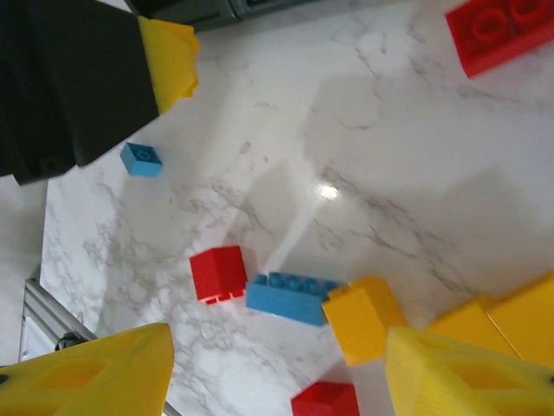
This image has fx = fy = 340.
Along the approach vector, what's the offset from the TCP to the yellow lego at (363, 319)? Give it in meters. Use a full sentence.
The fingertips would come level with the yellow lego at (363, 319) after a forward move of 0.079 m.

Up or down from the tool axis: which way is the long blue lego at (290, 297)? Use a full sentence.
In gripper coordinates, pointing straight at the long blue lego at (290, 297) requires the gripper to move down.

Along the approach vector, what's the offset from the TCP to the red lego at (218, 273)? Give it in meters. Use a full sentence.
The fingertips would come level with the red lego at (218, 273) after a forward move of 0.153 m.

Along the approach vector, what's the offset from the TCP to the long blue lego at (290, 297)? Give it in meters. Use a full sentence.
The fingertips would come level with the long blue lego at (290, 297) after a forward move of 0.110 m.

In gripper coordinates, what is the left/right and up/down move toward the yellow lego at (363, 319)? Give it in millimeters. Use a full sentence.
Aligning the claw with the yellow lego at (363, 319) in gripper coordinates takes 48 mm right and 63 mm down.

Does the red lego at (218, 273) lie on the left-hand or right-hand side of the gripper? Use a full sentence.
In this image, the red lego at (218, 273) sits on the gripper's left.

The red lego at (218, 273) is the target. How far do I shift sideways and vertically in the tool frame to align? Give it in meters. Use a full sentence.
To center the red lego at (218, 273) on the tool axis, the gripper moves 0.048 m left and 0.085 m down.

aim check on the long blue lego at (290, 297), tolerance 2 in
No.

